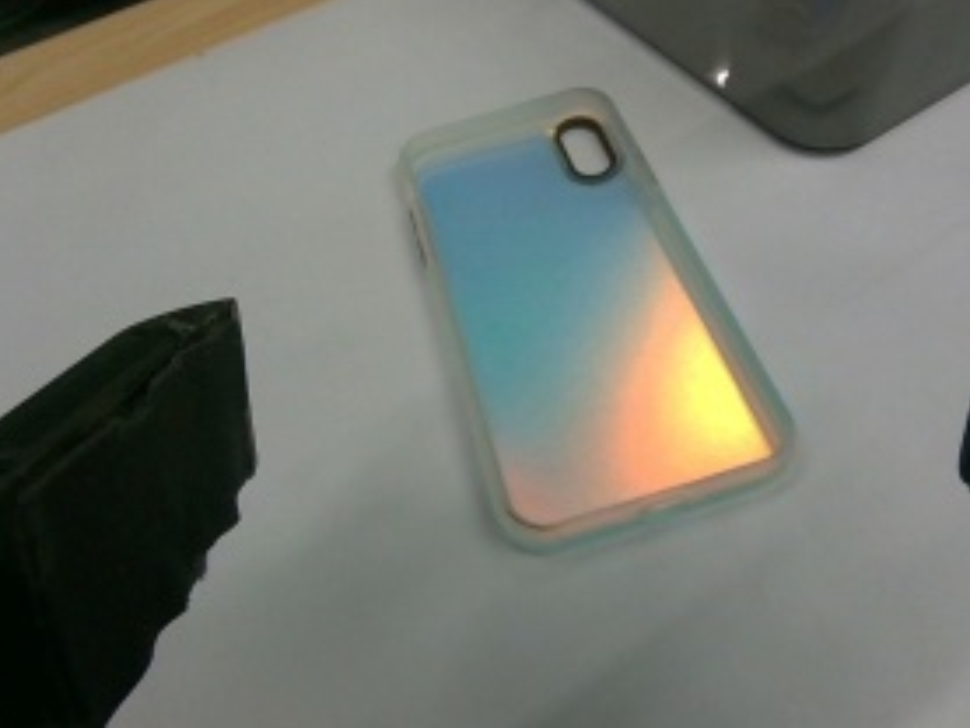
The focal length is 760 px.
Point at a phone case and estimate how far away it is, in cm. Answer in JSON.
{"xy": [632, 418], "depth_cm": 19.7}
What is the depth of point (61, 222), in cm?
25.9
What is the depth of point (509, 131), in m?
0.265
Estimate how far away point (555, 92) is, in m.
0.276
